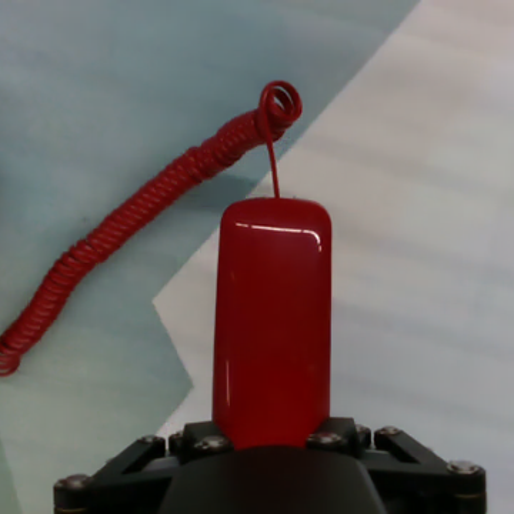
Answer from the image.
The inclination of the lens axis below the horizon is 77°.
